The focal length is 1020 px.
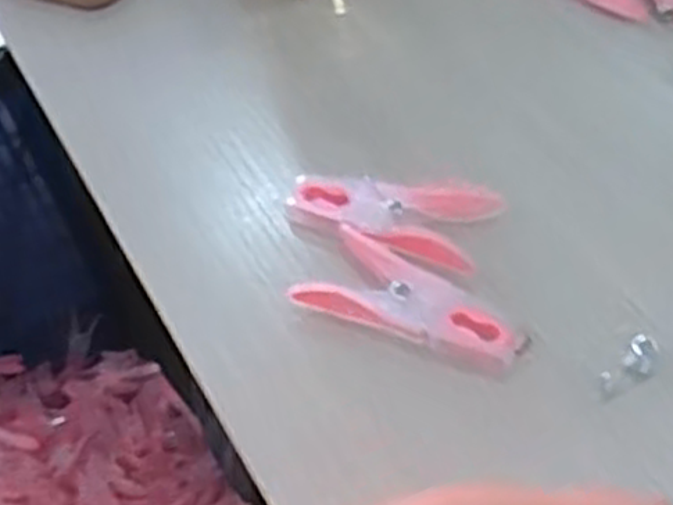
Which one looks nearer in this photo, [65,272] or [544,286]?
[544,286]

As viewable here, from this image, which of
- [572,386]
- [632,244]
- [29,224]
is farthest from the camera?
[29,224]

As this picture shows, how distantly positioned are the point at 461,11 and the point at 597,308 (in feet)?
0.561

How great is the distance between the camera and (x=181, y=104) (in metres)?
0.485

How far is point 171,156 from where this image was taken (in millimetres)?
475

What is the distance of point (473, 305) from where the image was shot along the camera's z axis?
1.133ft

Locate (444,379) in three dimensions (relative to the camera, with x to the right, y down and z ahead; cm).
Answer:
(3.6, 4.3, 34.2)

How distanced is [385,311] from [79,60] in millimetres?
233

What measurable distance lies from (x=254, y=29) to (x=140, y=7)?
64 millimetres

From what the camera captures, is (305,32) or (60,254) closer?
(305,32)

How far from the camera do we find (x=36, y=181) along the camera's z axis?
1.142 meters

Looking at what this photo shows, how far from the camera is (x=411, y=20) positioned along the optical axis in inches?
18.10

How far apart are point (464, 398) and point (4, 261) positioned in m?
0.985

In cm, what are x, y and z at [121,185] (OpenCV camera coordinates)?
(-9.8, -3.1, 47.0)

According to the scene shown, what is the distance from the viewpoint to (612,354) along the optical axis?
33.1 centimetres

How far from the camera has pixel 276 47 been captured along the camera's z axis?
481 mm

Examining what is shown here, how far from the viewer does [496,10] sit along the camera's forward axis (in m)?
0.451

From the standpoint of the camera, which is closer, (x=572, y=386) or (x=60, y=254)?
(x=572, y=386)

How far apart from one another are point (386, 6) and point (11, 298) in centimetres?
91.9

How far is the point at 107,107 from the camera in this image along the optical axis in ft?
1.582

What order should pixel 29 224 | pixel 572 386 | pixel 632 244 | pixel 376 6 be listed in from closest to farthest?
pixel 572 386
pixel 632 244
pixel 376 6
pixel 29 224

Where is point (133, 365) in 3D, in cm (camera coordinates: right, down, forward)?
(-22.2, 12.4, 114.2)

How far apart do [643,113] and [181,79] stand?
21.7 centimetres
